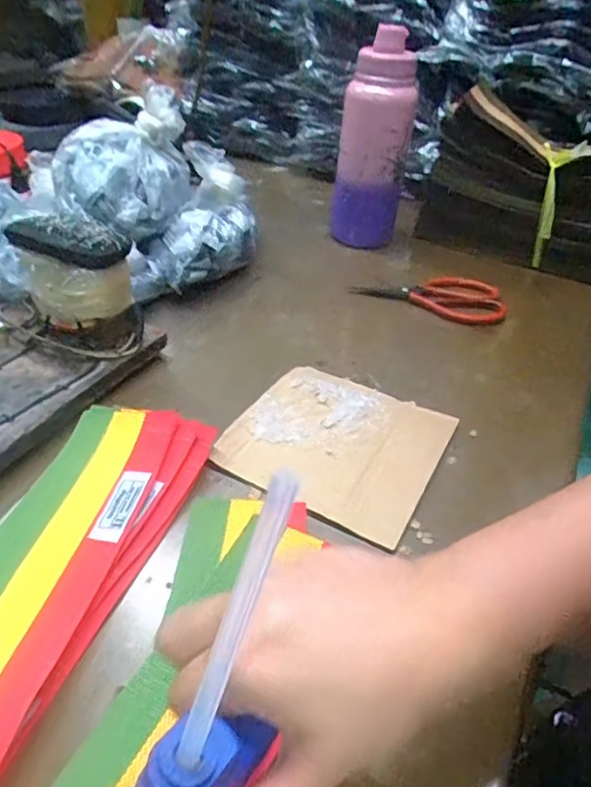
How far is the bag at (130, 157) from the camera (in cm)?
59.1
